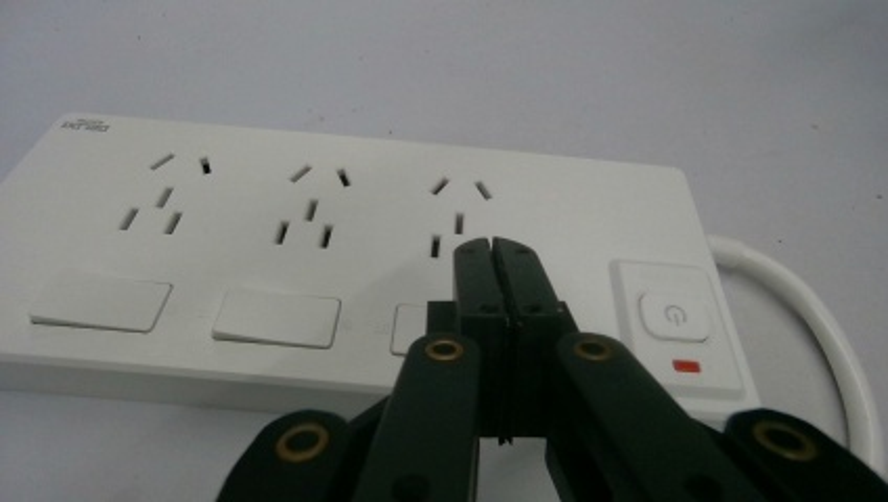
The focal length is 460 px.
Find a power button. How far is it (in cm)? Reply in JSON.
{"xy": [673, 312], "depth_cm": 12.1}
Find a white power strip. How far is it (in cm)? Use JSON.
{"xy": [227, 264], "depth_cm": 12.2}
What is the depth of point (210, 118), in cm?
19.1
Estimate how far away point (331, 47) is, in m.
0.226
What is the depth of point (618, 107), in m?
0.211
